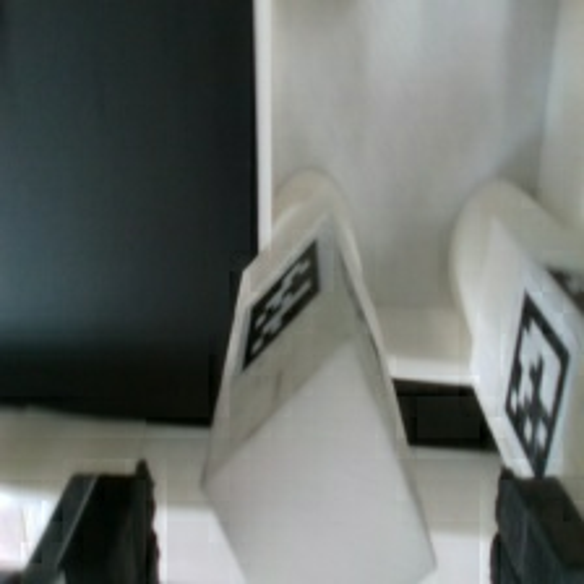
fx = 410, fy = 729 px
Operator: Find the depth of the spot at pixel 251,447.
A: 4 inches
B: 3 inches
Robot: B
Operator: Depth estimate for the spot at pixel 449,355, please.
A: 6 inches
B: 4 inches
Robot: A
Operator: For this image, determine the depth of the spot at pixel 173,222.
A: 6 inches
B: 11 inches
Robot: A
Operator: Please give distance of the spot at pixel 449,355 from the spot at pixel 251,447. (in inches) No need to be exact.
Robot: 4 inches
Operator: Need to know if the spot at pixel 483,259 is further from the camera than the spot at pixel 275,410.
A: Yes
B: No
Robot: A
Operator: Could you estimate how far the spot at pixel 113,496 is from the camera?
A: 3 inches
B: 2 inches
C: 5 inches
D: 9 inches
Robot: A
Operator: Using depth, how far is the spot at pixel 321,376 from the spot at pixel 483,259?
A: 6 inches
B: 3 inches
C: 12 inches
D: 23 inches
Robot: B
